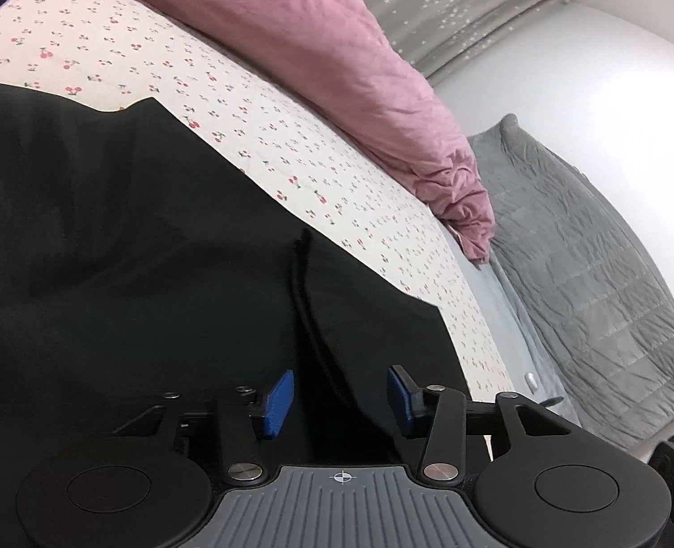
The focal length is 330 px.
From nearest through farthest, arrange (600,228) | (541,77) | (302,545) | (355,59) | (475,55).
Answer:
(302,545) → (355,59) → (600,228) → (541,77) → (475,55)

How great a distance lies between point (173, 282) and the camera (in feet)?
0.431

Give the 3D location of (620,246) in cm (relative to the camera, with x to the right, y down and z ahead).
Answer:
(107.7, -11.9, 91.3)

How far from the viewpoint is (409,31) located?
5.909 feet

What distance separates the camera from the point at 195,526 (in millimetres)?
39

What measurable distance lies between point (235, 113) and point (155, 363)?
0.927ft

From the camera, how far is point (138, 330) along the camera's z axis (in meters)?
0.109

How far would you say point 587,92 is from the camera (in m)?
1.246

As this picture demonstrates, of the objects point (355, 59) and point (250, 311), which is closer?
point (250, 311)

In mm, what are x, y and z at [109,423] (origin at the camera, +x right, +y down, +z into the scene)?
(-63, 40, 68)

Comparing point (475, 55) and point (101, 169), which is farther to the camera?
point (475, 55)

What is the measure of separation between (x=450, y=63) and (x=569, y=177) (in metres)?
1.392

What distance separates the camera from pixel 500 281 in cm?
114.1

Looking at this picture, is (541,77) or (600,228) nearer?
(600,228)

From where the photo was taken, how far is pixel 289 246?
0.204m

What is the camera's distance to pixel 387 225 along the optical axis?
470mm

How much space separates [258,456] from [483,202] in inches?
38.86

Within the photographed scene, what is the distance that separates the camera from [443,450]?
0.062m

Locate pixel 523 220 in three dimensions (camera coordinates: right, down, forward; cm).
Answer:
(77.6, -22.9, 121.3)

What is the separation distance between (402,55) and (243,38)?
2.030 meters

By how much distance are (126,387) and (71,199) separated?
8.4 cm

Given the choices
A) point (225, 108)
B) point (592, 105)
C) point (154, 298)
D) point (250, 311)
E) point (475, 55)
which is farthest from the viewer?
point (475, 55)

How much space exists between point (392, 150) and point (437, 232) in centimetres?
21.7
